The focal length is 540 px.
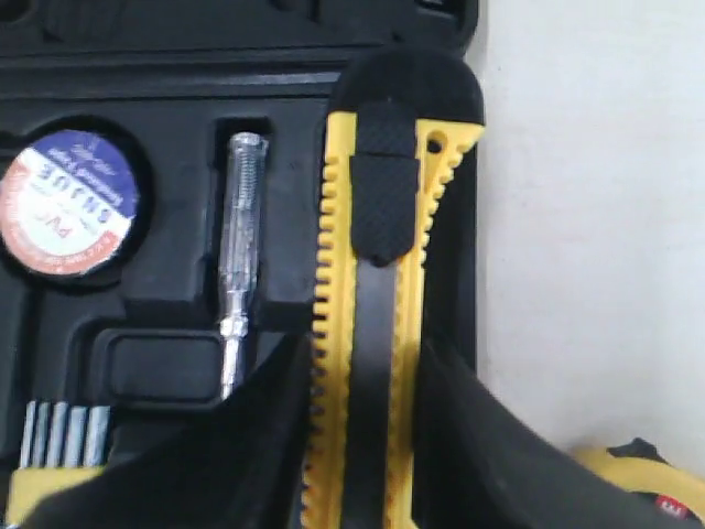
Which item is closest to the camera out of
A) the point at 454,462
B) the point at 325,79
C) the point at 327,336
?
the point at 454,462

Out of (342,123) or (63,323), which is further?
(63,323)

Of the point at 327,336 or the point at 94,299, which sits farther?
the point at 94,299

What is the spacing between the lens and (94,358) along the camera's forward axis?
19.3 cm

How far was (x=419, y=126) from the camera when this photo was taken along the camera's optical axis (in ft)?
0.38

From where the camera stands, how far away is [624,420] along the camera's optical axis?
18.4cm

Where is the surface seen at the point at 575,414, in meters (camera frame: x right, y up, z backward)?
(0.076, -0.059, -0.186)

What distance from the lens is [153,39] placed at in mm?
195

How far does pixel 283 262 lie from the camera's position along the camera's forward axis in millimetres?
177

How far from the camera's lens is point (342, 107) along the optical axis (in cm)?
11.5

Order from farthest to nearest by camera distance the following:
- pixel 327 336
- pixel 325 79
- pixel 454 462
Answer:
pixel 325 79
pixel 327 336
pixel 454 462

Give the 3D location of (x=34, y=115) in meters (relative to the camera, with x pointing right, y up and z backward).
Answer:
(-0.113, 0.046, -0.196)

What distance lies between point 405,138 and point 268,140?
84 mm

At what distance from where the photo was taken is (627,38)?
20.3 centimetres

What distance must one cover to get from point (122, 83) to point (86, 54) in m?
0.02

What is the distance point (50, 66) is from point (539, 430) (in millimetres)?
214

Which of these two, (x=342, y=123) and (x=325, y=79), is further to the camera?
(x=325, y=79)

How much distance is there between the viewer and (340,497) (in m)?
0.10

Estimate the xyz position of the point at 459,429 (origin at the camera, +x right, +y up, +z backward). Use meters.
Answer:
(0.016, -0.028, -0.081)

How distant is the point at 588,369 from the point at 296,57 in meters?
0.15

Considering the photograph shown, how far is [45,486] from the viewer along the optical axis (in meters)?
0.18

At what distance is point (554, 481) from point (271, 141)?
0.468 feet

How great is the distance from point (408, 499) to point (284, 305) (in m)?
0.08
